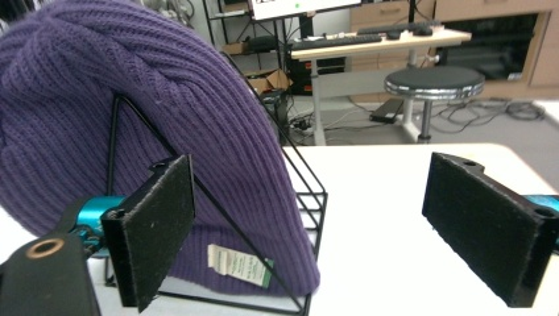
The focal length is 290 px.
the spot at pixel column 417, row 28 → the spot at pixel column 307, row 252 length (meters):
1.62
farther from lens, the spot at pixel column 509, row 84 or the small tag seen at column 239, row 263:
spot at pixel column 509, row 84
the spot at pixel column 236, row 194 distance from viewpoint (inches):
8
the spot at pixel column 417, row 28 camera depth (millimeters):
1476
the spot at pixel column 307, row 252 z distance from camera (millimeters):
220
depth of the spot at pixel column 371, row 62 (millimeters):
2375
